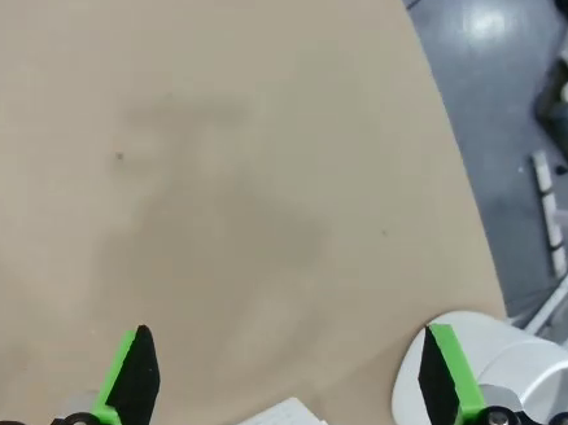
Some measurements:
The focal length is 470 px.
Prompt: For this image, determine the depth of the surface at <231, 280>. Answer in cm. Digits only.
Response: 34.0

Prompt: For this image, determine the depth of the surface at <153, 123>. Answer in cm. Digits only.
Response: 31.0

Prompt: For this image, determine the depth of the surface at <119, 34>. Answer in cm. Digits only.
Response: 29.5

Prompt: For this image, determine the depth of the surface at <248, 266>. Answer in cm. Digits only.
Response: 34.3

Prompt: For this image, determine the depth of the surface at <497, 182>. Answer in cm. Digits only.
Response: 146.7

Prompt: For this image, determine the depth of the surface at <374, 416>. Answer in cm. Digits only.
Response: 39.4

